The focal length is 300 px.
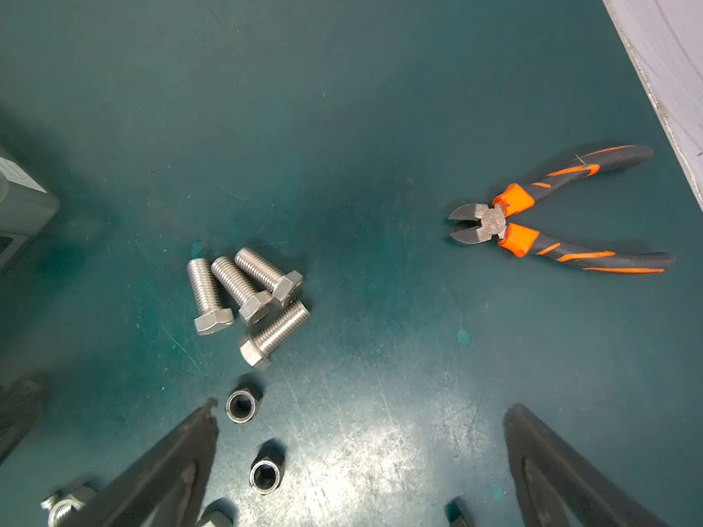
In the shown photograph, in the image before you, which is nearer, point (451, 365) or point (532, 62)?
point (451, 365)

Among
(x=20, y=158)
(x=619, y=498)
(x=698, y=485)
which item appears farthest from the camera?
(x=20, y=158)

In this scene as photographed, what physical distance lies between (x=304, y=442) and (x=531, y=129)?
0.291 m

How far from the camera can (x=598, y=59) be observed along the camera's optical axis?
9.50 inches

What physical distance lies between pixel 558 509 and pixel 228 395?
209 millimetres

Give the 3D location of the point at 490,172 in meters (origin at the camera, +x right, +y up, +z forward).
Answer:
(0.112, 0.069, 0.235)

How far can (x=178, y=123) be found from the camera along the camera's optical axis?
247 mm

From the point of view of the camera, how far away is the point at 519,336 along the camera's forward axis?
0.222 metres

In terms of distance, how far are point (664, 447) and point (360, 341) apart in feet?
0.762

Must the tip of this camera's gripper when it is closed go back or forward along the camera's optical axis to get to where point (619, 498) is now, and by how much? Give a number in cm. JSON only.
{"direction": "back", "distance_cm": 3.0}

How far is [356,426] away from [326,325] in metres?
0.072

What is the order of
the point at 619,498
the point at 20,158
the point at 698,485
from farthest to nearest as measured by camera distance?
the point at 20,158, the point at 698,485, the point at 619,498

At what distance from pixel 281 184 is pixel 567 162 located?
222mm

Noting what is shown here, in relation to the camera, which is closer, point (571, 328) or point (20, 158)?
point (571, 328)

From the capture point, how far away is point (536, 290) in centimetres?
22.5

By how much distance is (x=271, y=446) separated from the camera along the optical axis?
22.2 centimetres

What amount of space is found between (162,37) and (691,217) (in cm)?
45.8

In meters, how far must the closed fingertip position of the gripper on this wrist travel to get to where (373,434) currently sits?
0.143

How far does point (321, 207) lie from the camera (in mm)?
237

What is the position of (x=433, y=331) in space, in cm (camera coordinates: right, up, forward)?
(6.3, -4.8, 22.5)

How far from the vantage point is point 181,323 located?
23.3cm

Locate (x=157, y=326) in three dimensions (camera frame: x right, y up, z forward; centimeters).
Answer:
(-14.8, -4.5, 23.3)

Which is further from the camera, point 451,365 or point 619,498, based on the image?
point 451,365

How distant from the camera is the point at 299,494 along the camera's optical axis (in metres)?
0.218

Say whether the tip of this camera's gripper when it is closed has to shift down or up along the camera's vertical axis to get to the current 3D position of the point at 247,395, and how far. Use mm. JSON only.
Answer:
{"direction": "down", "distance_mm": 40}

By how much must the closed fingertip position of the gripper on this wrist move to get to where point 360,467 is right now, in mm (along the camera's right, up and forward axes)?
(5, -90, 123)

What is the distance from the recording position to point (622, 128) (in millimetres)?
235
